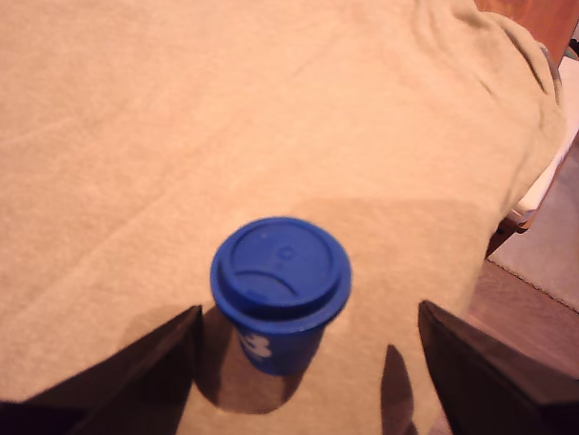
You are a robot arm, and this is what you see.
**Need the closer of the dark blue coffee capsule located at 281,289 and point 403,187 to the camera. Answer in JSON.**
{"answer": "dark blue coffee capsule located at 281,289"}

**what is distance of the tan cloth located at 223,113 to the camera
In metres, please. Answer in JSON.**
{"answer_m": 0.192}

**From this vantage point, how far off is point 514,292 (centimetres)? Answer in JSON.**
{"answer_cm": 108.8}

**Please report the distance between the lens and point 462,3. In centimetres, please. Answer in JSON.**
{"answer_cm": 26.7}

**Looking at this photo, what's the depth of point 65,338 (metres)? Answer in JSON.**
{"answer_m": 0.125}

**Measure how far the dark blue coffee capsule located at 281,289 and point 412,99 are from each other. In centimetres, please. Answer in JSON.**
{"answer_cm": 15.9}

